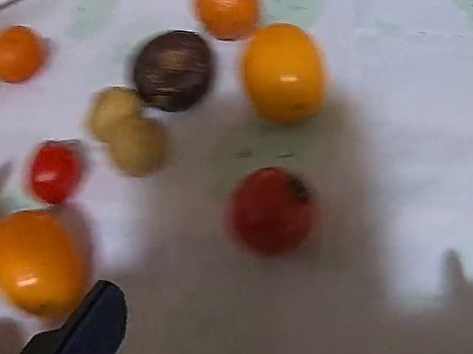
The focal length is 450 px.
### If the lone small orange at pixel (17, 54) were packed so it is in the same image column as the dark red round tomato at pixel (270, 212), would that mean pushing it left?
no

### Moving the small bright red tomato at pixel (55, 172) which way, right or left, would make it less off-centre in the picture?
right

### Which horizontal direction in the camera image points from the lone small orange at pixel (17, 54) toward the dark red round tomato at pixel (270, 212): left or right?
right

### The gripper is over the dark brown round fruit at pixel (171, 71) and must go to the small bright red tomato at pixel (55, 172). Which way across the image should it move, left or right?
left

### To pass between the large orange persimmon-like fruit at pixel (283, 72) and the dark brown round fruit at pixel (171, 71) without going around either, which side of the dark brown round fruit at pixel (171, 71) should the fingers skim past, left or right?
right

